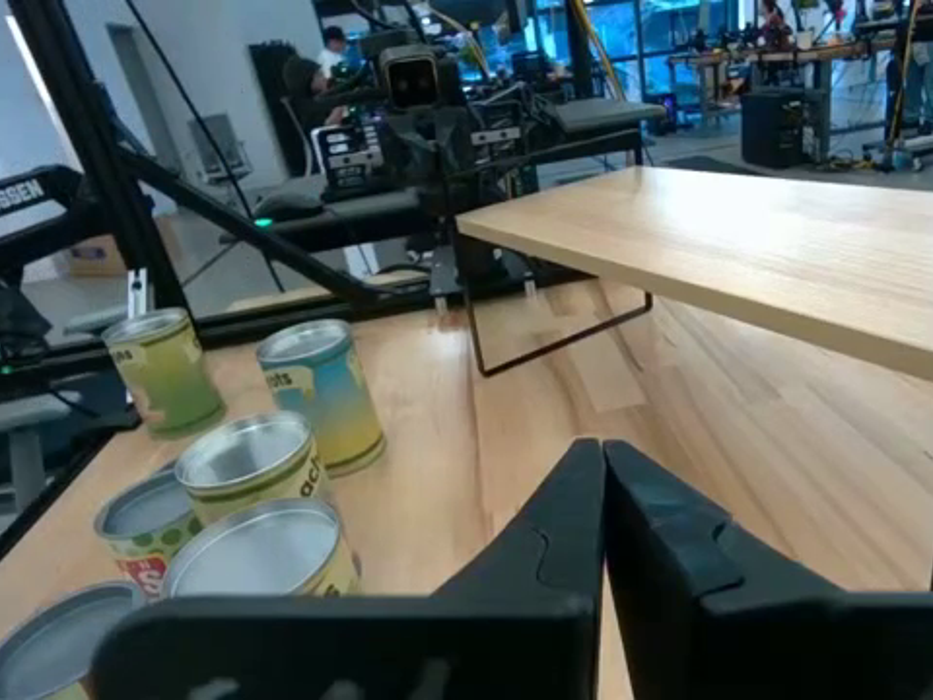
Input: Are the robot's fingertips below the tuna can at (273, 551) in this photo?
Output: No.
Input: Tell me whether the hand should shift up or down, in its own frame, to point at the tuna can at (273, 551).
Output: In the gripper frame, the vertical direction toward the tuna can at (273, 551) is down.
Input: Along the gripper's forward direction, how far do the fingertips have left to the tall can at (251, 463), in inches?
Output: Ignoring sideways offset, the tall can at (251, 463) is ahead of the fingertips along the gripper's axis by 6.8 in.
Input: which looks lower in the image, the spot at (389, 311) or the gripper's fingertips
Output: The gripper's fingertips are lower in the image.
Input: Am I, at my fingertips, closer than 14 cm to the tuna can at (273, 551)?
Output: no
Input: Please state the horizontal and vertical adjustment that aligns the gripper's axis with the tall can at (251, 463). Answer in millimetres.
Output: In the tool frame, pointing the fingers straight at the tall can at (251, 463) calls for a shift of 155 mm to the left and 102 mm down.
